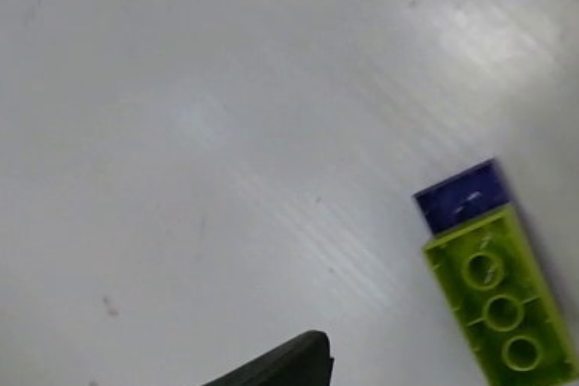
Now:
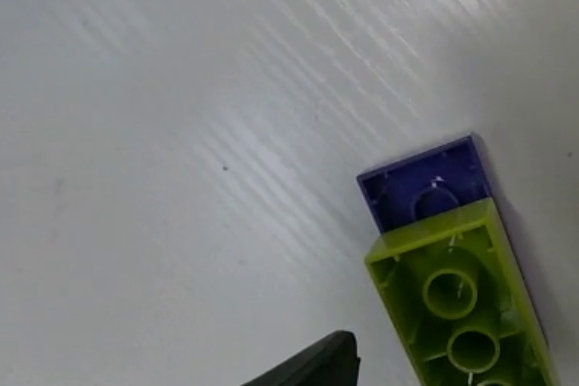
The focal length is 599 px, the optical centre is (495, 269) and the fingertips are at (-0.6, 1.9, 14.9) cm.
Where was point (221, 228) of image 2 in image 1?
[315, 245]
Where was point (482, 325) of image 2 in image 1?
[508, 293]
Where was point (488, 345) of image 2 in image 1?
[514, 309]
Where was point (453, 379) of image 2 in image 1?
[489, 337]
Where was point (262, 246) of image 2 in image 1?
[345, 255]
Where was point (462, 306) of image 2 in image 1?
[492, 279]
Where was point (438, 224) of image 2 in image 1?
[471, 222]
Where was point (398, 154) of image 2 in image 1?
[442, 177]
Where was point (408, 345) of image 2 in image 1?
[455, 312]
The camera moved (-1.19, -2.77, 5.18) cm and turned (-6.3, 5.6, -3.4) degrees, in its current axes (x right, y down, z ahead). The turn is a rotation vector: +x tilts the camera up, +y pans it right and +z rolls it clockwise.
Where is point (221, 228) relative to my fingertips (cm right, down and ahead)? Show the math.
In image 1: (315, 245)
Lens distortion: small
With the camera's turn undone = (315, 245) rotated by (6.3, -5.6, 3.4) degrees = (250, 163)
Shift in y = 163 - 228 = -65 px
Pixels from centre = 163 - 269 = -106 px
Depth = (focal length × move down - pixels from centre × move ahead) / shift = (599 × (-2.77) - (-106) × 5.18) / (-65) = (-1659.23 - (-549.08)) / (-65) = -1110.15 / (-65) = 17.1 cm
Right of the camera = (x - centre x) × depth / focal length = (221 - 495) × 17.1 / 599 = -7.8 cm
Down from the camera = (y - centre y) × depth / focal length = (228 - 269) × 17.1 / 599 = -1.2 cm
From the fingertips = (right, down, depth) - fingertips = (-7.8, -1.2, 17.1) - (-0.6, 1.9, 14.9) = (-7.2, -3.1, 2.2) cm
Would the fingertips close on that exact spot? no
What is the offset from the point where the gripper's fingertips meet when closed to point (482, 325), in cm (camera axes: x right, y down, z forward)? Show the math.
In image 1: (508, 293)
Lens distortion: small
With the camera's turn undone = (508, 293) rotated by (6.3, -5.6, 3.4) degrees = (450, 226)
Shift in y = 226 - 325 = -99 px
Pixels from centre = 226 - 269 = -43 px
Depth = (focal length × move down - pixels from centre × move ahead) / shift = (599 × (-2.77) - (-43) × 5.18) / (-99) = (-1659.23 - (-222.74)) / (-99) = -1436.49 / (-99) = 14.5 cm
Right of the camera = (x - centre x) × depth / focal length = (482 - 495) × 14.5 / 599 = -0.3 cm
Down from the camera = (y - centre y) × depth / focal length = (325 - 269) × 14.5 / 599 = 1.4 cm
From the fingertips = (right, down, depth) - fingertips = (-0.3, 1.4, 14.5) - (-0.6, 1.9, 14.9) = (0.3, -0.5, -0.4) cm
Would the fingertips close on that exact spot? yes
